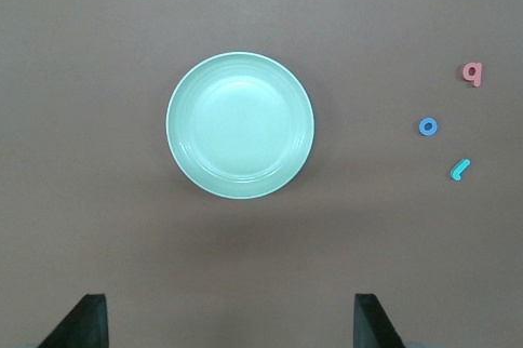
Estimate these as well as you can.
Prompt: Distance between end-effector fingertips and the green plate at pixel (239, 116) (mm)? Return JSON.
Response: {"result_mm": 425}

